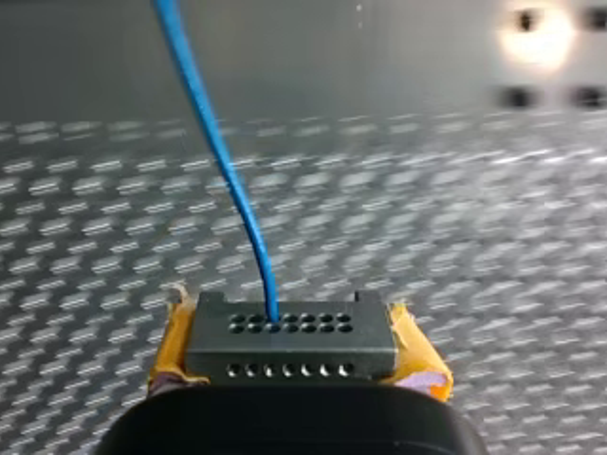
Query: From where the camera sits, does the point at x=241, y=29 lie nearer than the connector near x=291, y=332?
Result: No.
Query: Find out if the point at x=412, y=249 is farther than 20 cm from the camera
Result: Yes.
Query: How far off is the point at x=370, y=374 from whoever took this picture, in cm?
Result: Its depth is about 11 cm.
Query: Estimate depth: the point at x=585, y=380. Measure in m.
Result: About 0.29 m from the camera.
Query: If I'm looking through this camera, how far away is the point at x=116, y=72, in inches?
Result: Roughly 9 in.
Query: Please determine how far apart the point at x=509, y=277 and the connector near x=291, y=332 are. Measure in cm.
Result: 19 cm
